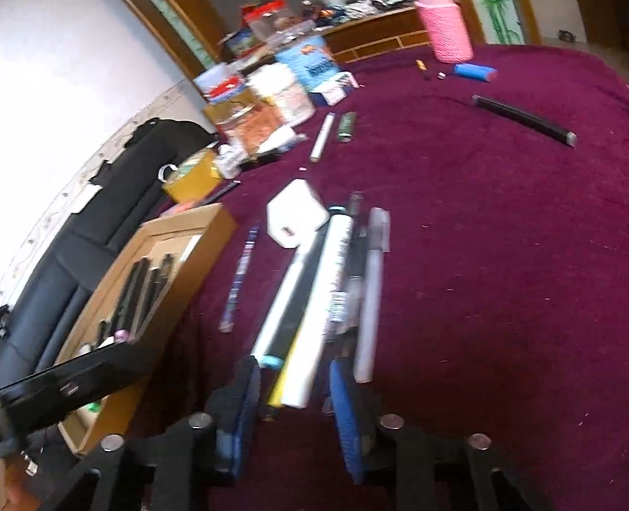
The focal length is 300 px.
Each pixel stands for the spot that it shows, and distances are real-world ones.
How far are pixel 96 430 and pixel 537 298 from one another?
1.130 ft

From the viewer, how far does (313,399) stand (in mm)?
163

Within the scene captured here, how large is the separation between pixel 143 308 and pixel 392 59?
673 millimetres

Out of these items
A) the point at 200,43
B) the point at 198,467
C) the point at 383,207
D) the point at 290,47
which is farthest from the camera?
the point at 200,43

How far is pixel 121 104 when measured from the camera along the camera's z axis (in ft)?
4.22

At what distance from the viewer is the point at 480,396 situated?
0.12m

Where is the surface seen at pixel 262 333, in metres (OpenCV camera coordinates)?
(-0.037, 0.056, 0.204)

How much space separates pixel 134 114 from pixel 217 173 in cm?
144.2

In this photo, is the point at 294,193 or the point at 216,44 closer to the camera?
the point at 294,193

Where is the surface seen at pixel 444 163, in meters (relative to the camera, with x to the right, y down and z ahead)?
(0.124, -0.090, 0.256)

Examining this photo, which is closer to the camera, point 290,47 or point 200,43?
point 290,47

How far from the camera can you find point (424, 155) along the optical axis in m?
0.28

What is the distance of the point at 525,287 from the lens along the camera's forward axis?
5.86 inches

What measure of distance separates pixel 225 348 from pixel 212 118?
1.416 feet

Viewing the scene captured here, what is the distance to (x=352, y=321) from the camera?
0.18m

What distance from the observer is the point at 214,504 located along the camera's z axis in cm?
13.2

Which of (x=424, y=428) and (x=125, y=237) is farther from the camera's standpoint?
(x=125, y=237)

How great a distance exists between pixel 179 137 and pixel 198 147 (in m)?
0.12

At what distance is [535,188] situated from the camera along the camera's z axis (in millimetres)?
190

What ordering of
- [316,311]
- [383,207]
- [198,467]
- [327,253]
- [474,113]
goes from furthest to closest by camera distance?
[474,113]
[383,207]
[327,253]
[316,311]
[198,467]

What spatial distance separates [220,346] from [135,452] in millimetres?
174

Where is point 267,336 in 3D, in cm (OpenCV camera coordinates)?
(-3.2, 5.6, 19.9)

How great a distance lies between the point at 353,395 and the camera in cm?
8.7
